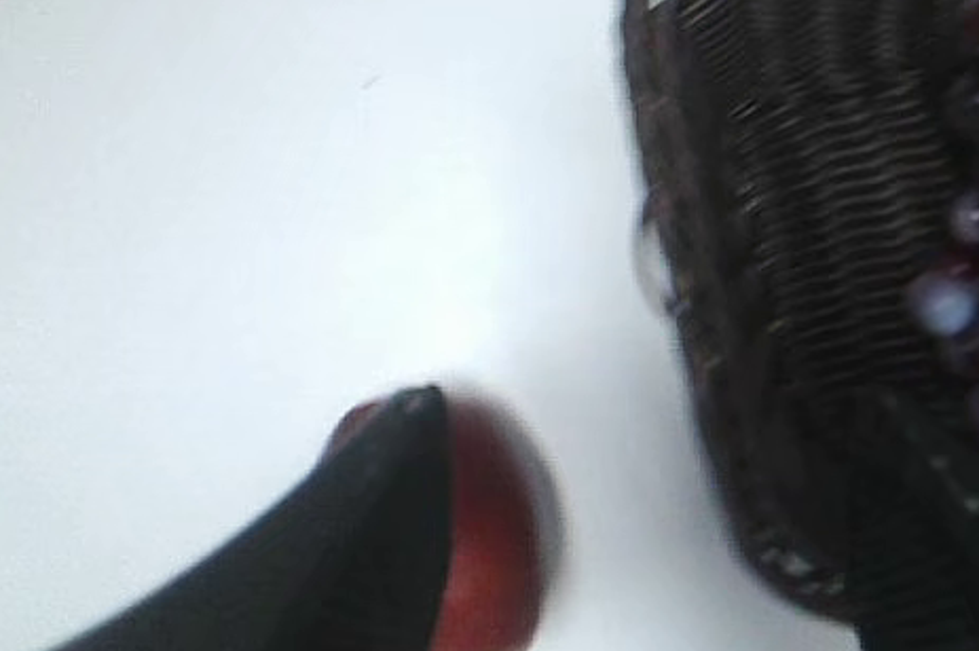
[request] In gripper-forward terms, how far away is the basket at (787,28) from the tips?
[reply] 24.1 centimetres ahead.
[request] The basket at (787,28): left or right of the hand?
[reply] My answer: right.
